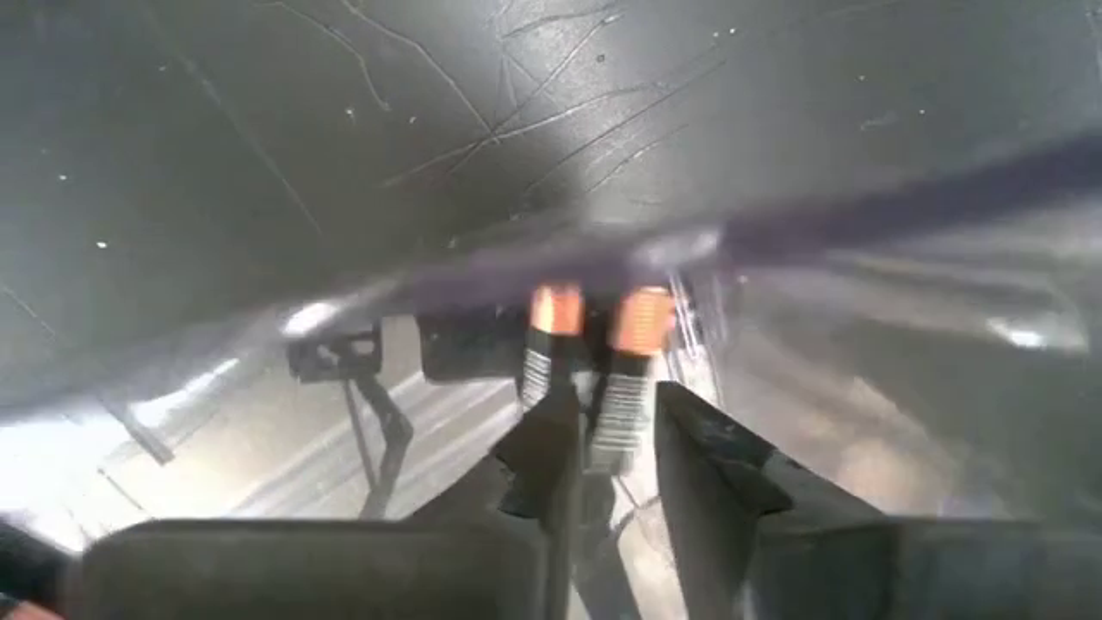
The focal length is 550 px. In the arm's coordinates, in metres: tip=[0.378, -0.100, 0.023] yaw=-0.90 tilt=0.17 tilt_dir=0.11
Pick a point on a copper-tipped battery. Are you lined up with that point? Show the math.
Copper-tipped battery: at (644, 317)
Going straight down, the gripper lands at: (596, 369)
Offset right in the image ≈ 0.012 m
Offset up in the image ≈ 0.011 m
Image right, in the arm's axes = (cos(yaw), sin(yaw)) = (cos(-0.90), sin(-0.90)) = (0.622, -0.783)
Image up, in the arm's axes = (-sin(yaw), cos(yaw)) = (0.783, 0.622)
Move = offset right * image right + offset up * image up = 0.012 * (0.622, -0.783) + 0.011 * (0.783, 0.622) = (0.016, -0.003) m
Target = tip + move = (0.378, -0.100) + (0.016, -0.003) = (0.394, -0.103) m
Distance to move = sqrt(0.016^2 + (-0.003)^2) = 0.016 m
Lined up (within 0.02 m)? 0.016 < 0.02, so yes
